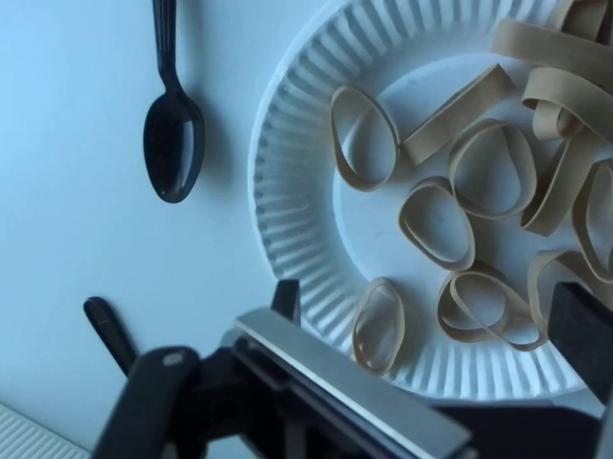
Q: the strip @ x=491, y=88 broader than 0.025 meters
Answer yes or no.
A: no
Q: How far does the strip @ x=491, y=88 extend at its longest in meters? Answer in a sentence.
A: It measures roughly 0.055 meters.
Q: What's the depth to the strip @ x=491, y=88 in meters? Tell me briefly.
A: 0.204 meters from the camera.
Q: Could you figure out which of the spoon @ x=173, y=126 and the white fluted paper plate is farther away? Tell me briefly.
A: The spoon, I'd say.
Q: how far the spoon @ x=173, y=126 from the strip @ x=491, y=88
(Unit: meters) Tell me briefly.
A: Around 0.158 meters.
